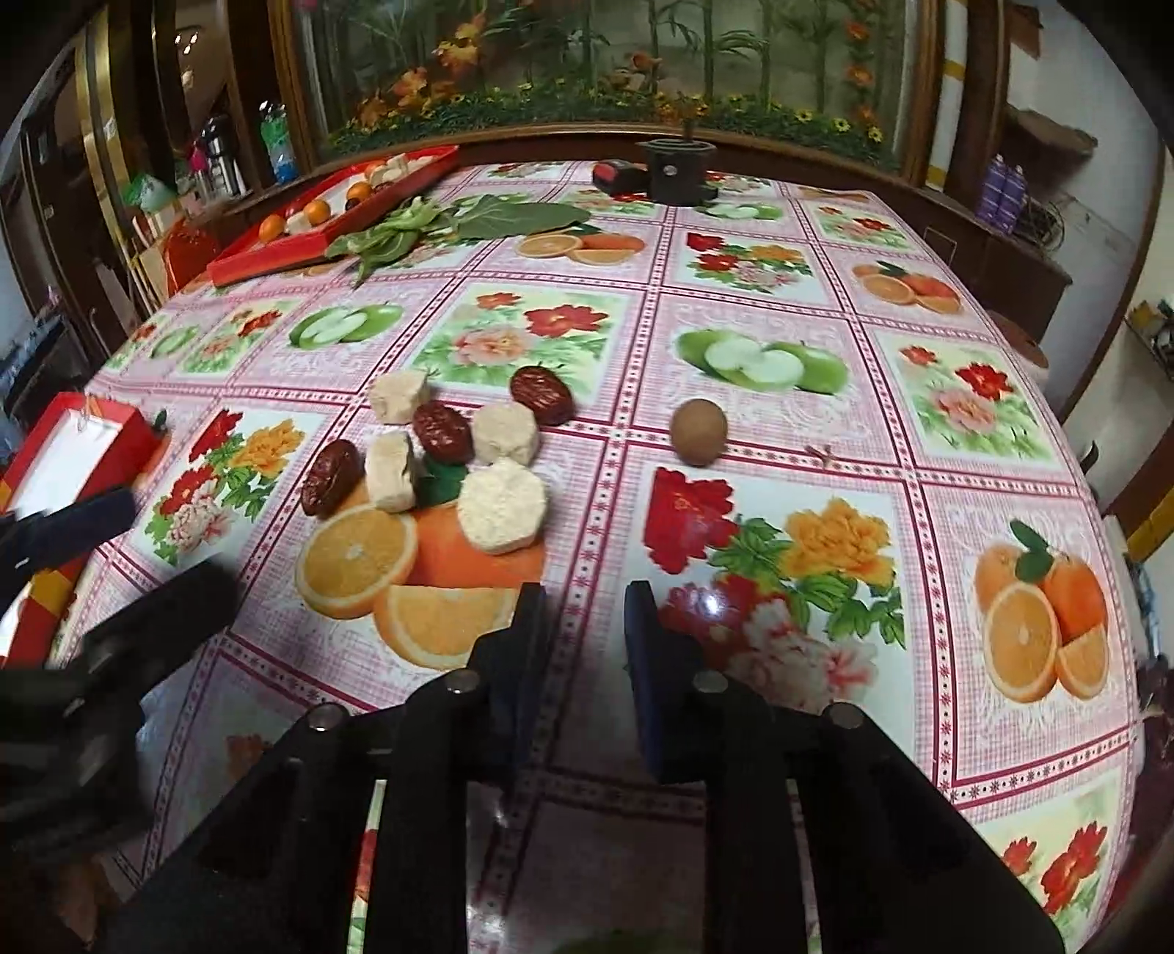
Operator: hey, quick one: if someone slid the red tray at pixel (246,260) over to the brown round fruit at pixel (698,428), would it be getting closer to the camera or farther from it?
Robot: closer
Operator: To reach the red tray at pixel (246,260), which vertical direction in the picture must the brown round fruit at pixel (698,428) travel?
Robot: up
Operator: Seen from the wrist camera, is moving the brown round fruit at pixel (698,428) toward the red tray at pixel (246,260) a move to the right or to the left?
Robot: left
